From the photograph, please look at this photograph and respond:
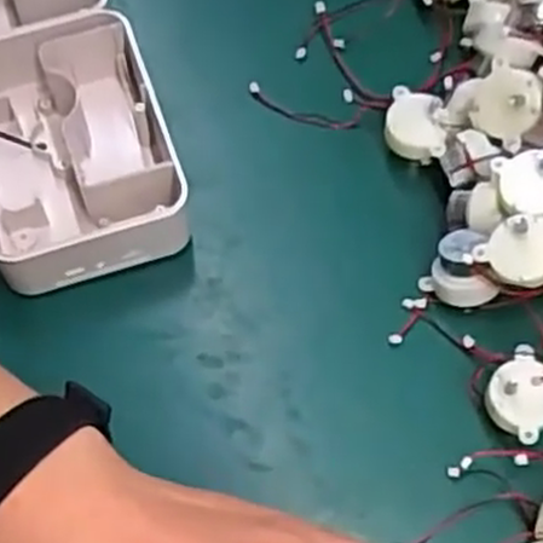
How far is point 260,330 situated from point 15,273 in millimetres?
121

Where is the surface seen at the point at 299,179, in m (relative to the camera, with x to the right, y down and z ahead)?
(0.015, -0.049, 0.496)

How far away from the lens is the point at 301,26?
52.6 centimetres

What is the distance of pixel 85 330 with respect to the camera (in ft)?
1.47

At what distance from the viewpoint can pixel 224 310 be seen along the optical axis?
0.45m

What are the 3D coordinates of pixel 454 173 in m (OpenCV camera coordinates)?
(0.090, -0.048, 0.461)

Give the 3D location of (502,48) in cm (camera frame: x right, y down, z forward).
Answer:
(11.2, -10.7, 46.1)

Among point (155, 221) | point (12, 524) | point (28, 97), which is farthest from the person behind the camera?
point (28, 97)

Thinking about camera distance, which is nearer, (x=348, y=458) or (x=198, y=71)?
(x=348, y=458)

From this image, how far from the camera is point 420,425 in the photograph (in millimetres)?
418

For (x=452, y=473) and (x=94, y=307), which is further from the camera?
(x=94, y=307)

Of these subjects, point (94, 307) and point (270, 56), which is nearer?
point (94, 307)

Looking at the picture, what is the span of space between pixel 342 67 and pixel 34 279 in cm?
21.0

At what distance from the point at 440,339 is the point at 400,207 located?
81mm

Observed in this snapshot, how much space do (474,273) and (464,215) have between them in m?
0.03

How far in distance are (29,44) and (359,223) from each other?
0.19m

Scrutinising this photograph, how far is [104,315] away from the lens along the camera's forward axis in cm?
45.2

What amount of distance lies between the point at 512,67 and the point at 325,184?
0.11 metres

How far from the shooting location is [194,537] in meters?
0.29

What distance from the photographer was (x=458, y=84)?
477 mm

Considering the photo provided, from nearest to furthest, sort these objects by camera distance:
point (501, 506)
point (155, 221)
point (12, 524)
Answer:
point (12, 524), point (501, 506), point (155, 221)

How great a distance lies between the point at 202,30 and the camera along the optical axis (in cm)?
54.3

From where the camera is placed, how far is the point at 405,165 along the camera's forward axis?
489 mm
